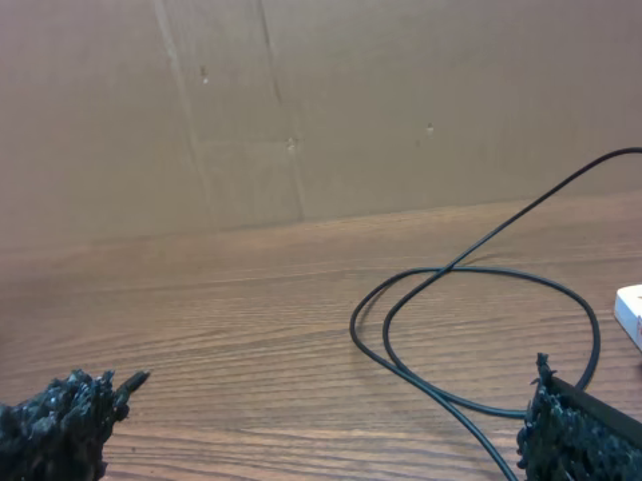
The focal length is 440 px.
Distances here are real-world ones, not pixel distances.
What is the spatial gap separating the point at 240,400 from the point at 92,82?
1.705 feet

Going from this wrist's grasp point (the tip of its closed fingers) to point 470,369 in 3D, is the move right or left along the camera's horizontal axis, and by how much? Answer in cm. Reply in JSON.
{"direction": "right", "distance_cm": 11.7}

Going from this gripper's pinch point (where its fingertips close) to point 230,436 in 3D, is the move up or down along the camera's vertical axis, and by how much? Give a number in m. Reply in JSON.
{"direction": "down", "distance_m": 0.111}

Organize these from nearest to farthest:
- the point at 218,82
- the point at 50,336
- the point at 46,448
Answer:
the point at 46,448 → the point at 50,336 → the point at 218,82

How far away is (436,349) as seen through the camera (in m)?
0.365

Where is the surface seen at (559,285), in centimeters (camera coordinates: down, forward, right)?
(4.3, 41.0, 22.7)

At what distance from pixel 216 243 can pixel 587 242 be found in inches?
18.91

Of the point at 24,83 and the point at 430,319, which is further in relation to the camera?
the point at 24,83

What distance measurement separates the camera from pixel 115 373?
412 mm

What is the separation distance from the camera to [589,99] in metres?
0.528

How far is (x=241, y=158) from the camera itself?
0.634 meters

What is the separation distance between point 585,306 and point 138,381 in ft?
1.317

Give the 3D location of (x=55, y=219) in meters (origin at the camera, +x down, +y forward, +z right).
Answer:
(-0.036, 0.737, -0.453)

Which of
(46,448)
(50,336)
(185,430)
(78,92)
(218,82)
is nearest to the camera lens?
(46,448)

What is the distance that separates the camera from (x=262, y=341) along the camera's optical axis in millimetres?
415

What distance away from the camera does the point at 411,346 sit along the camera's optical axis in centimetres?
37.2

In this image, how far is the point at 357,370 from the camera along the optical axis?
358 millimetres

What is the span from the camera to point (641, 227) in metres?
0.476

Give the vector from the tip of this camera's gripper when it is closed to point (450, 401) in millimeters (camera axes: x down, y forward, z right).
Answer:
(83, 219, 94)

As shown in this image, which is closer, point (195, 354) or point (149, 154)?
point (195, 354)

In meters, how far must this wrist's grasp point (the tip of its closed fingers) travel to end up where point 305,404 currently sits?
0.258

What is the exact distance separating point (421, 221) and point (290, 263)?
0.612 ft

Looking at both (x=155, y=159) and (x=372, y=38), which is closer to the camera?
(x=372, y=38)

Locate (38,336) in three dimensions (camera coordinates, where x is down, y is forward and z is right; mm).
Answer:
(110, 499, -327)

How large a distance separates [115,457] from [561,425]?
0.336m

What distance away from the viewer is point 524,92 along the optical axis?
53.6 cm

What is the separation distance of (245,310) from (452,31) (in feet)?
1.346
